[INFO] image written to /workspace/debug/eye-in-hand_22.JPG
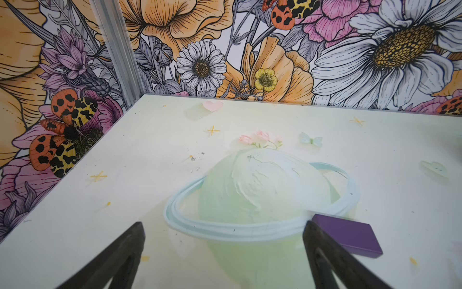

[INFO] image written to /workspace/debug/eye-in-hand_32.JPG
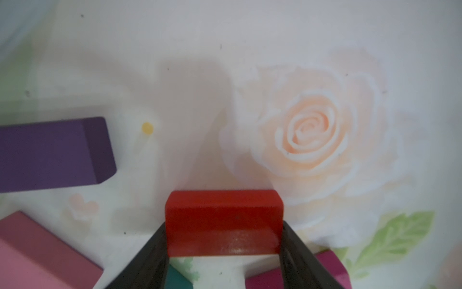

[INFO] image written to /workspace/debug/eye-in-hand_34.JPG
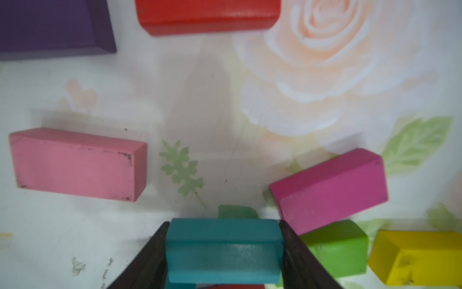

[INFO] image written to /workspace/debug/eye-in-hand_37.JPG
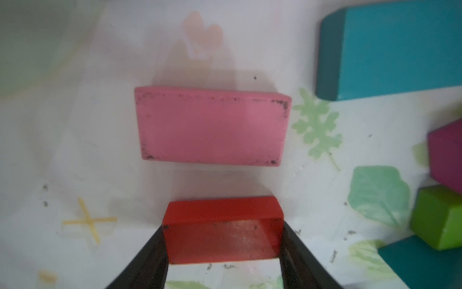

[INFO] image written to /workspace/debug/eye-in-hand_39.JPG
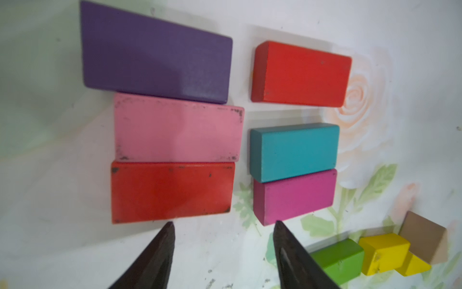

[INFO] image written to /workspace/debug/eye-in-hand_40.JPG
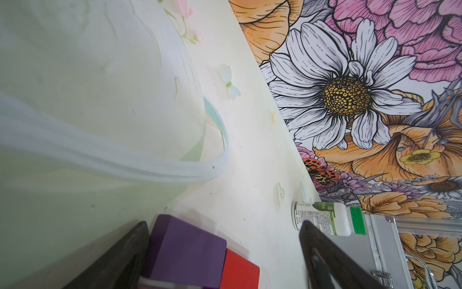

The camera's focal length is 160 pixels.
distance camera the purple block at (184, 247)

0.100 meters

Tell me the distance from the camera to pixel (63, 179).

0.072 meters

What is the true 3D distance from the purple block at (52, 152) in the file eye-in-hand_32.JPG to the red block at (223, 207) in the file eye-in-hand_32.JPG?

0.084 meters

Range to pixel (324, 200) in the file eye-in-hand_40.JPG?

0.611 meters

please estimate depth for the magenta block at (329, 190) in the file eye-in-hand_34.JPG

0.092 meters

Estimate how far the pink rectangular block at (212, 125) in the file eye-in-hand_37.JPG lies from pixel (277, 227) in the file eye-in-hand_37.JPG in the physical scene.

0.058 meters

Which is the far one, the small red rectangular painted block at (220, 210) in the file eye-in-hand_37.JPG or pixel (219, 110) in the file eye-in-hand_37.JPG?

the small red rectangular painted block at (220, 210) in the file eye-in-hand_37.JPG

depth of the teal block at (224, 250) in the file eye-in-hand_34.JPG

0.077 meters

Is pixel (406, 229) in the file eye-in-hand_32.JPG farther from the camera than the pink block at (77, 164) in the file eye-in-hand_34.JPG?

yes

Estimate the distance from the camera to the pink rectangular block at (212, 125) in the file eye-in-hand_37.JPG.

0.066 meters

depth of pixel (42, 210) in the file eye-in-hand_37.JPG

0.097 meters

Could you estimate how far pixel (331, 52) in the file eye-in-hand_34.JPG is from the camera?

0.087 meters

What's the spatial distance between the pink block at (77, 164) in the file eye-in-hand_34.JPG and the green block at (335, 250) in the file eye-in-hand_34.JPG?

0.157 meters

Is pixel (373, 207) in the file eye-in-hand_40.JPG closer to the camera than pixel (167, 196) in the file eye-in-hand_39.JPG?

no

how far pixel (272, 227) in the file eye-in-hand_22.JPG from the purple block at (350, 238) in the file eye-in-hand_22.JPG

0.083 meters

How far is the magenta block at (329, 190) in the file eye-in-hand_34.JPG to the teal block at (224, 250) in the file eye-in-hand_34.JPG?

0.066 meters

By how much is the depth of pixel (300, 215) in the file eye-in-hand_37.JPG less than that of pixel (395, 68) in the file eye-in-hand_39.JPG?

0.036 meters

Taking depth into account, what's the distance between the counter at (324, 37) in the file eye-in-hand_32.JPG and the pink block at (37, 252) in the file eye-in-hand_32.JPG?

0.185 meters

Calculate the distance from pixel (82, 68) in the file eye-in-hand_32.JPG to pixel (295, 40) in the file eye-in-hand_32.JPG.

0.107 meters

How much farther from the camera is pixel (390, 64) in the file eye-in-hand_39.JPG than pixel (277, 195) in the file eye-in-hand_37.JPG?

0.038 meters

